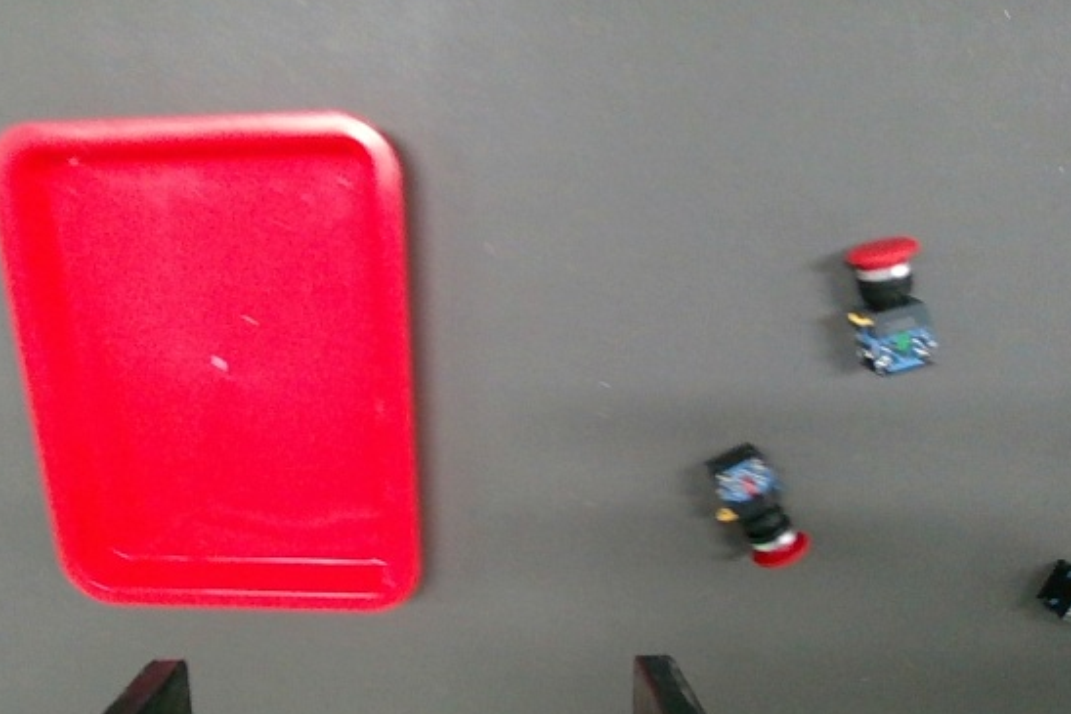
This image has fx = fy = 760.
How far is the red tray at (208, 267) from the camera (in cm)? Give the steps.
True size ≈ 33.6 cm
Opposite edges: (191, 118), (213, 605)
Size in the image = sqrt((213 - 191)^2 + (605 - 118)^2) = 487 px
Distance = focal length * true size / size in the image = 760 * 33.6 / 487 = 52.4 cm
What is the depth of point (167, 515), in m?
0.563
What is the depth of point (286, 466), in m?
0.543
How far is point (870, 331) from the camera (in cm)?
46.0
